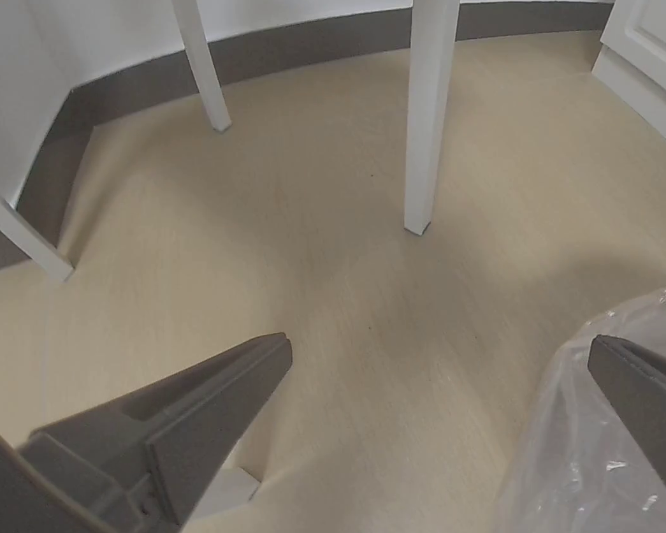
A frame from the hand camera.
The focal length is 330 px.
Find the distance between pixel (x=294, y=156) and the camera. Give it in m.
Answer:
0.477 m
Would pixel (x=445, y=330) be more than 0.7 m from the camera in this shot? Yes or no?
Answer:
no
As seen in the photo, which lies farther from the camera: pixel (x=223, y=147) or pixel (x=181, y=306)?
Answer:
pixel (x=223, y=147)
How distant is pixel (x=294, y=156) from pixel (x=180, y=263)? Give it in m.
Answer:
0.213 m
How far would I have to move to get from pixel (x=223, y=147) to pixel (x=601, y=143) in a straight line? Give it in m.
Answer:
0.636 m
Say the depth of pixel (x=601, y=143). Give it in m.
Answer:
0.402 m
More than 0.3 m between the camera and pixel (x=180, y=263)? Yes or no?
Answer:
yes
